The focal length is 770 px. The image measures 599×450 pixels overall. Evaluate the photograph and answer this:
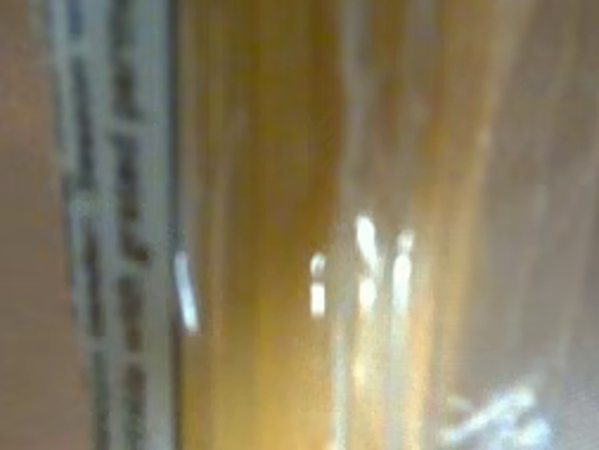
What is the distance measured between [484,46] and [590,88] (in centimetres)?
5.1

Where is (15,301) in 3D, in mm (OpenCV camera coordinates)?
(-126, 34, 343)

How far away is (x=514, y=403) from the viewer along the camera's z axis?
0.341m

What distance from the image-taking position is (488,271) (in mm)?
342

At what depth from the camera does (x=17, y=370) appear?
34.3 centimetres

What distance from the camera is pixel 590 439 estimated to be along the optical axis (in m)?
0.340

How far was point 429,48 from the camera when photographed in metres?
0.328

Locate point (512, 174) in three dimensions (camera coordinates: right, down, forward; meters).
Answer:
(0.095, -0.023, 0.343)

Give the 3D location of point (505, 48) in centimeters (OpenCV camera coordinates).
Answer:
(9.4, -8.0, 34.4)

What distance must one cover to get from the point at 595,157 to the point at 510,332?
8.7cm

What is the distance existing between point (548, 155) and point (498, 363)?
9.4cm

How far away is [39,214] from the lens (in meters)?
0.343

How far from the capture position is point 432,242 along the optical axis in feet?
1.109

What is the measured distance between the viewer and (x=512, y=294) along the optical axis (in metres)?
0.342

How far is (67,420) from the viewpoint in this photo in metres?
0.342
